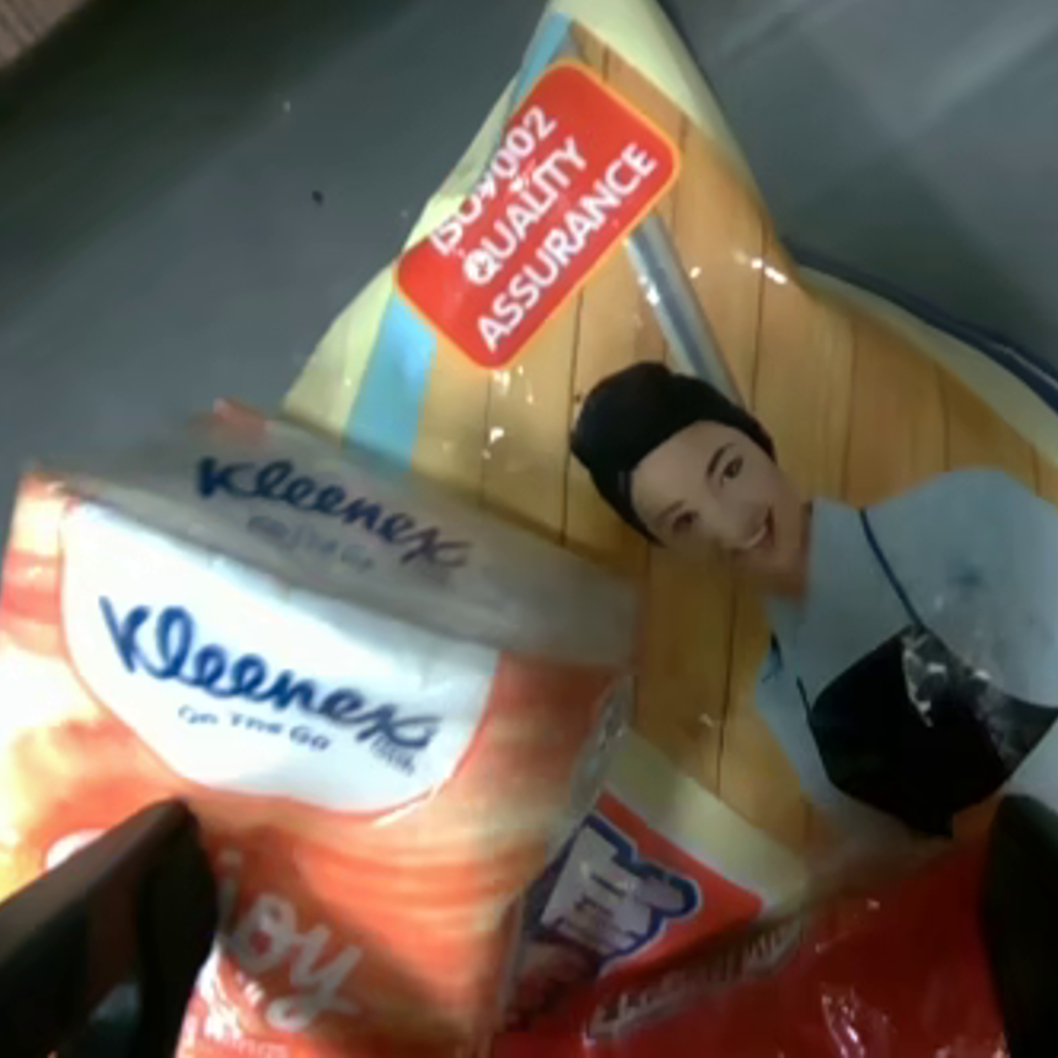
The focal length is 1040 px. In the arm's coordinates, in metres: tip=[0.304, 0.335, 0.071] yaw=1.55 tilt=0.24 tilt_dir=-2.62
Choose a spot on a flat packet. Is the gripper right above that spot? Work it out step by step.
Flat packet: pixel (916, 549)
Spot straight below the gripper: (588, 853)
Offset right in the picture ~ 0.030 m
Offset up in the picture ~ 0.025 m
Picture right, in the arm's axes = (cos(yaw), sin(yaw)) = (cos(1.55), sin(1.55)) = (0.021, 1.000)
Picture up, in the arm's axes = (-sin(yaw), cos(yaw)) = (-1.000, 0.021)
Move = offset right * picture right + offset up * picture up = 0.030 * (0.021, 1.000) + 0.025 * (-1.000, 0.021) = (-0.024, 0.031) m
Goal = tip + move = (0.304, 0.335) + (-0.024, 0.031) = (0.280, 0.366) m
Length of the move = sqrt((-0.024)**2 + 0.031**2) = 0.039 m
Lined up (within 0.02 m)? 0.039 >= 0.02, so no
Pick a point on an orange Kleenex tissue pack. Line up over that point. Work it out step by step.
Orange Kleenex tissue pack: pixel (294, 705)
Spot straight below the gripper: (588, 853)
Offset right in the picture ~ -0.023 m
Offset up in the picture ~ 0.018 m
Picture right, in the arm's axes = (cos(yaw), sin(yaw)) = (cos(1.55), sin(1.55)) = (0.021, 1.000)
Picture up, in the arm's axes = (-sin(yaw), cos(yaw)) = (-1.000, 0.021)
Move = offset right * picture right + offset up * picture up = -0.023 * (0.021, 1.000) + 0.018 * (-1.000, 0.021) = (-0.018, -0.023) m
Goal = tip + move = (0.304, 0.335) + (-0.018, -0.023) = (0.286, 0.312) m
Length of the move = sqrt((-0.018)**2 + (-0.023)**2) = 0.029 m
Already lined up (within 0.02 m)? 0.029 >= 0.02, so no
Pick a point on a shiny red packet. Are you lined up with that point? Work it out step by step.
Shiny red packet: pixel (817, 979)
Spot straight below the gripper: (588, 853)
Offset right in the picture ~ 0.022 m
Offset up in the picture ~ -0.020 m
Picture right, in the arm's axes = (cos(yaw), sin(yaw)) = (cos(1.55), sin(1.55)) = (0.021, 1.000)
Picture up, in the arm's axes = (-sin(yaw), cos(yaw)) = (-1.000, 0.021)
Move = offset right * picture right + offset up * picture up = 0.022 * (0.021, 1.000) + (-0.020) * (-1.000, 0.021) = (0.020, 0.022) m
Goal = tip + move = (0.304, 0.335) + (0.020, 0.022) = (0.324, 0.357) m
Length of the move = sqrt(0.020**2 + 0.022**2) = 0.030 m
Lined up (within 0.02 m)? 0.030 >= 0.02, so no
